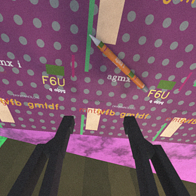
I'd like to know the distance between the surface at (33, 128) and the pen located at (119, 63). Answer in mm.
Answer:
About 198 mm.
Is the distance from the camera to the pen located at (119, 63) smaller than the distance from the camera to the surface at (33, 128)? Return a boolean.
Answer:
True
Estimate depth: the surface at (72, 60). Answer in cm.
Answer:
About 13.0 cm.
